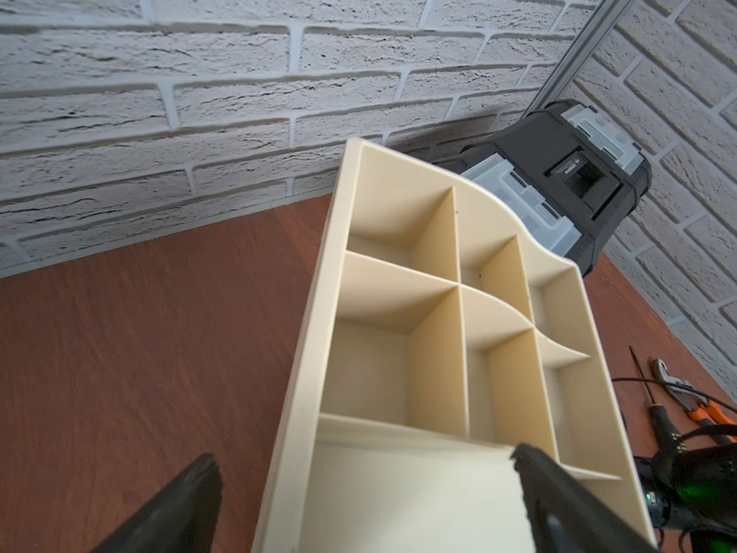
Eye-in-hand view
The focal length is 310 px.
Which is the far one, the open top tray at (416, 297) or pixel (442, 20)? Pixel (442, 20).
